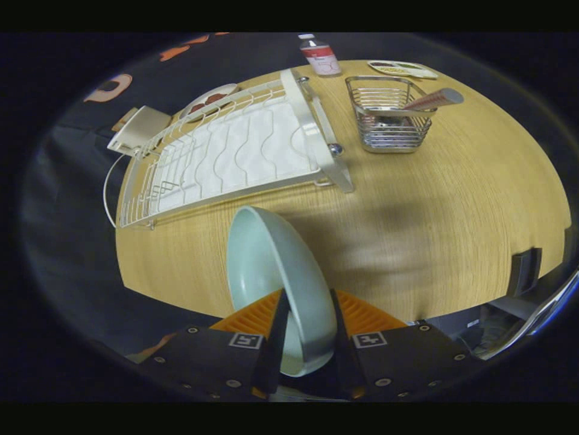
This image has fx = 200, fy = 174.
[INFO] depth reading for the spot at (189,286): 29.4 cm
[INFO] the spot at (411,339) vs the spot at (464,167) closest: the spot at (411,339)
[INFO] less depth (the spot at (196,131) vs the light wooden table at pixel (441,211)): the light wooden table at pixel (441,211)
[INFO] the spot at (272,165) range from camera: 26.6 cm
[INFO] the spot at (216,251) z distance from camera: 28.0 cm
[INFO] depth at the spot at (319,338): 8.6 cm
